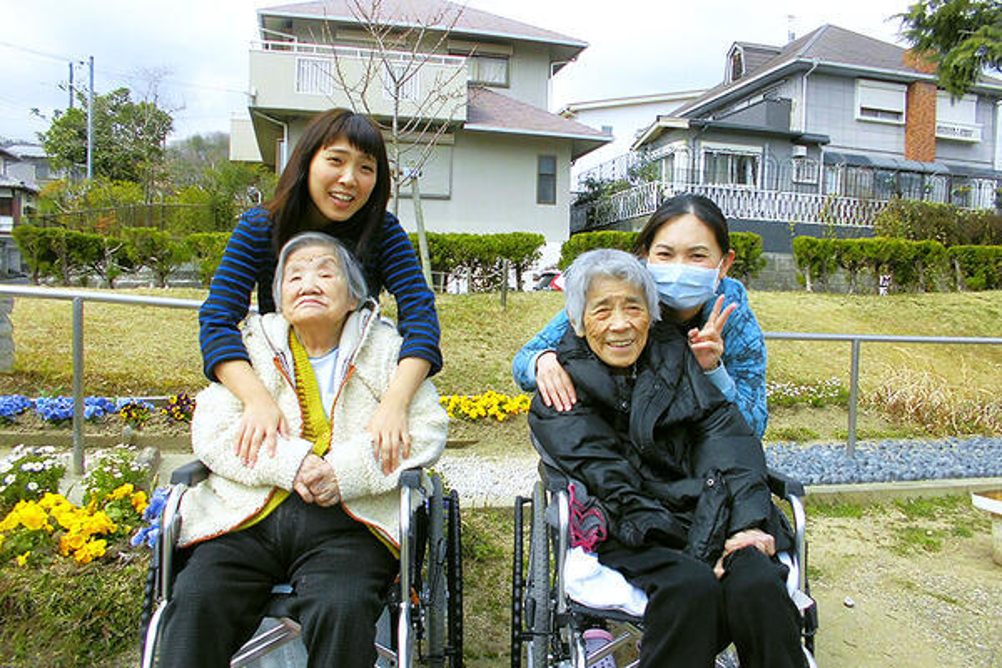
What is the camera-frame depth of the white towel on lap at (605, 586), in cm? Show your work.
Edge pixels: (563, 568), (646, 605)
True size across the line of sight ~ 23.3 cm
Apparent size = sqrt((646 - 563)**2 + (605 - 568)**2) = 91 px
Focal length ~ 700 px
Depth = focal length * true size / apparent size = 700 * 23.3 / 91 = 179.2 cm
